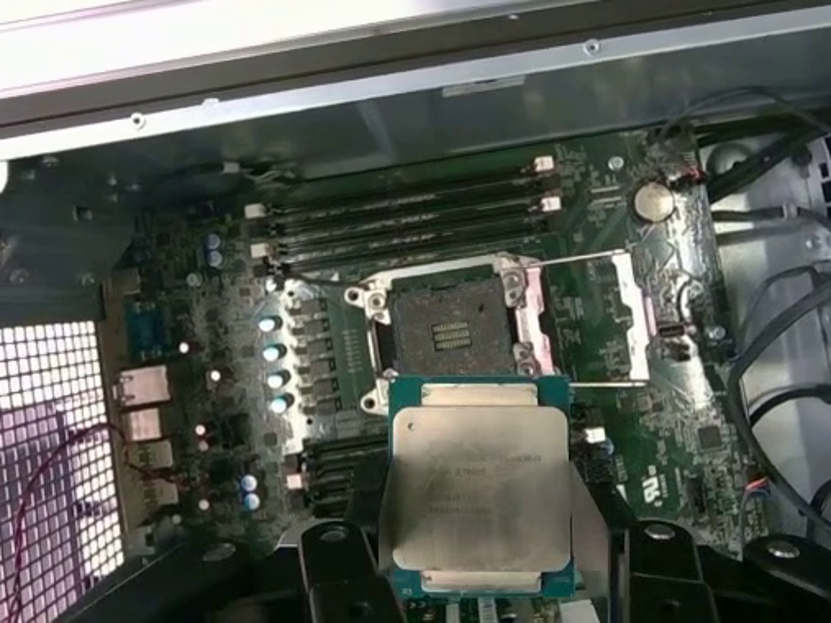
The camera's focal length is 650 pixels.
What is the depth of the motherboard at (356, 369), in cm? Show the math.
Actual size ≈ 30.3 cm
Endpoints: (114, 391), (728, 336)
Apparent size = √((728 − 114)² + (391 − 336)²) = 616 px
Distance = focal length × actual size ÷ apparent size = 650 × 30.3 ÷ 616 = 32.0 cm
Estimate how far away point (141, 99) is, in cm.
19.4
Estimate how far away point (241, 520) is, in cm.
33.0
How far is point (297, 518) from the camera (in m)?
0.328
